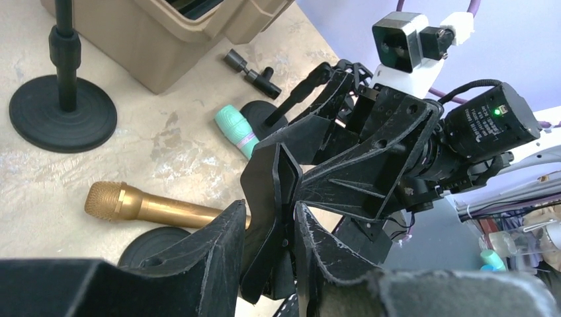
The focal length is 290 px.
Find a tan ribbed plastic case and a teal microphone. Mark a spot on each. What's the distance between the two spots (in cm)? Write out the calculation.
Tan ribbed plastic case: pixel (157, 42), depth ≈ 35.3 cm
Teal microphone: pixel (232, 123), depth ≈ 46.6 cm
Gap in the image plane ≈ 11.4 cm
Depth gap = 46.6 − 35.3 = 11.3 cm
Distance = √(gap in the image plane² + depth gap²) = √(11.4² + 11.3²) = 16.1 cm
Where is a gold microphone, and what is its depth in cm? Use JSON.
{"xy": [118, 201], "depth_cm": 32.2}
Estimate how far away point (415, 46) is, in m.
0.223
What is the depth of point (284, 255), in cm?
13.8
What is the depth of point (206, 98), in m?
0.503
